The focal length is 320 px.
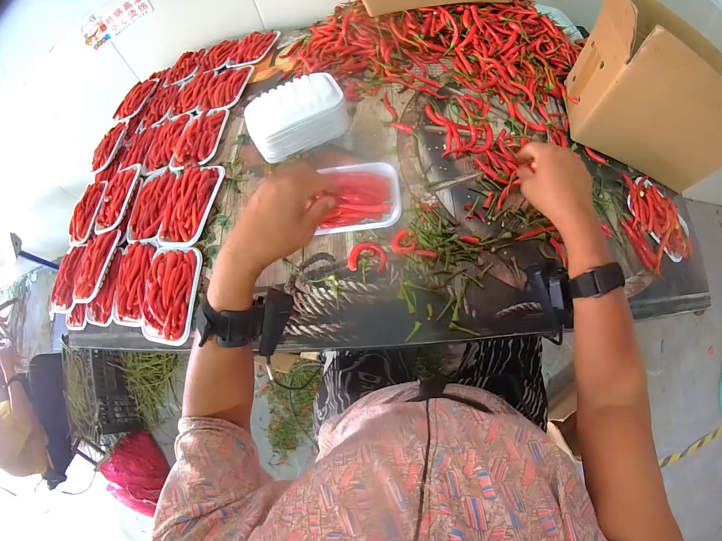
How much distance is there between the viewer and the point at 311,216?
306 millimetres

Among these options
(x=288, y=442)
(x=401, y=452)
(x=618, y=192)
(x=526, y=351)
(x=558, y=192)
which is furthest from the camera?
(x=288, y=442)

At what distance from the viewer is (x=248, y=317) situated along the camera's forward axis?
294 mm

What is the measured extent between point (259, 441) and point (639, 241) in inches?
48.08

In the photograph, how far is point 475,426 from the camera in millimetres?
238

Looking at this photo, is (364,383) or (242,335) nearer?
(242,335)

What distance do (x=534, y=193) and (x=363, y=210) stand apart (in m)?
0.194

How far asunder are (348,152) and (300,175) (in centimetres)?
15.1

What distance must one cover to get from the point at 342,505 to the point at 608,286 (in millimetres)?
289

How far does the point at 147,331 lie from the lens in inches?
14.61

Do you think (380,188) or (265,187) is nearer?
(265,187)

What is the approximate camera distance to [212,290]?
0.274 metres

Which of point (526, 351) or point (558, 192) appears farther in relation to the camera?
point (526, 351)

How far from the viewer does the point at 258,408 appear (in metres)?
1.047

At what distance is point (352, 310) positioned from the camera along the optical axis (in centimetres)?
36.1

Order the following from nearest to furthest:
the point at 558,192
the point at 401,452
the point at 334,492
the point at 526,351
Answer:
the point at 334,492 < the point at 401,452 < the point at 558,192 < the point at 526,351

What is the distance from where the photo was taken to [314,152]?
0.433m

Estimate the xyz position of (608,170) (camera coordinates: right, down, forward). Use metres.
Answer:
(0.379, -0.171, 0.369)

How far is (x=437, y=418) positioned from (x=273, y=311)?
19.1 centimetres

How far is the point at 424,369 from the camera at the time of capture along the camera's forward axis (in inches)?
38.23

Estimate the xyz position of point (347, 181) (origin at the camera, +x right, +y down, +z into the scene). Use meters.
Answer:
(-0.018, -0.109, 0.379)

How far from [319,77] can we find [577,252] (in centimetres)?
39.7

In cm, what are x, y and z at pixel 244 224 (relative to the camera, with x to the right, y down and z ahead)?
(-10.8, -4.3, 27.8)
